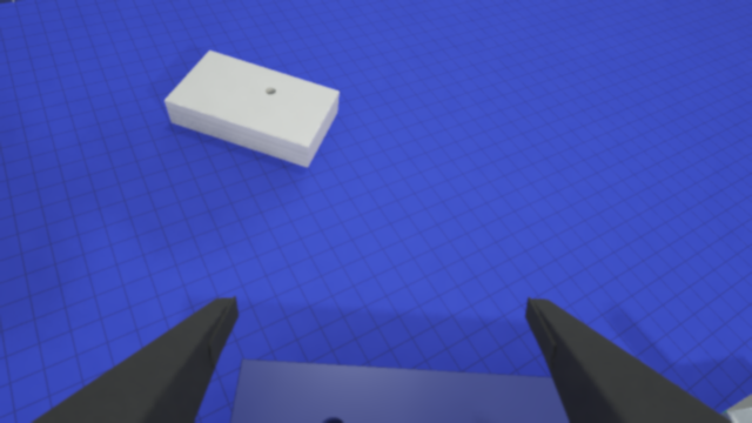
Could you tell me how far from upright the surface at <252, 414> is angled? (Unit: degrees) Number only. 90
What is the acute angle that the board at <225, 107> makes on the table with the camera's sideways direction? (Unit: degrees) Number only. 17
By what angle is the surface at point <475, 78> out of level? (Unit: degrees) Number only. 0
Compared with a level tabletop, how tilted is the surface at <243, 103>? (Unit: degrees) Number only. 0
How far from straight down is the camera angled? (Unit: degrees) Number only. 36
